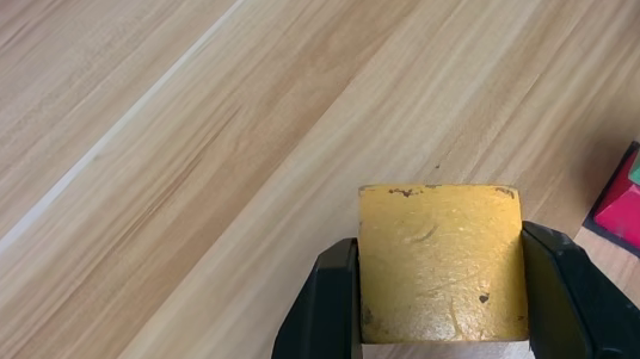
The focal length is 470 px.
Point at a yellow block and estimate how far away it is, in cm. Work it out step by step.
Pixel: (442, 262)
Edge pixels: (440, 185), (444, 342)
Size in the image = √((444 - 440)² + (342 - 185)²) = 157 px
Physical size ≈ 3.7 cm
Distance from the camera = focal length × physical size / size in the image = 470 × 3.7 / 157 = 11.1 cm
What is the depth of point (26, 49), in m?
0.267
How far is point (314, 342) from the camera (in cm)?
8.3
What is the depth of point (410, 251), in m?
0.109
